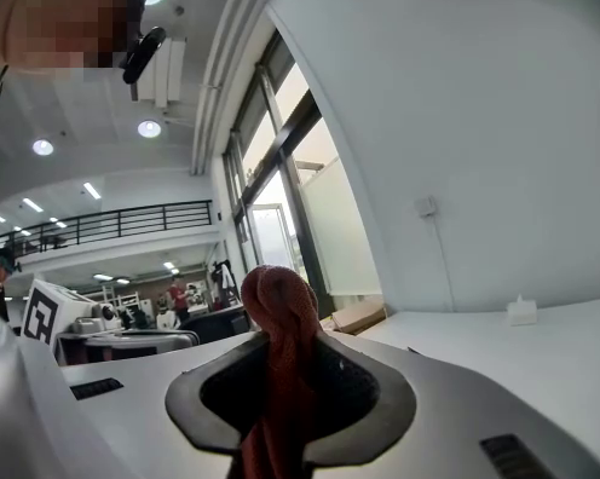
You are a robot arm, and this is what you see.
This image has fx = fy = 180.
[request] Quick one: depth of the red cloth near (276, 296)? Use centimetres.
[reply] 9.6 centimetres, roughly.
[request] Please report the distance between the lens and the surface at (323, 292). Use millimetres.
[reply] Maybe 1854 millimetres.
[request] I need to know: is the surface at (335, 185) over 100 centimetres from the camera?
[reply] Yes.
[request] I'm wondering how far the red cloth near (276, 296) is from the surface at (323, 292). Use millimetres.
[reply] ~1852 millimetres
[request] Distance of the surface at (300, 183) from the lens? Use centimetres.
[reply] Maybe 205.0 centimetres.
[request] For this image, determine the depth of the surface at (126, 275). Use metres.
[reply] Depth: 3.364 metres.
